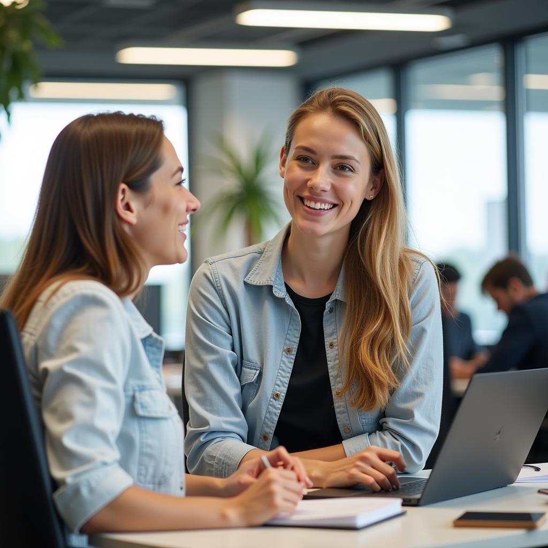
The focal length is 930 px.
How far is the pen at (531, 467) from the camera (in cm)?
213.5
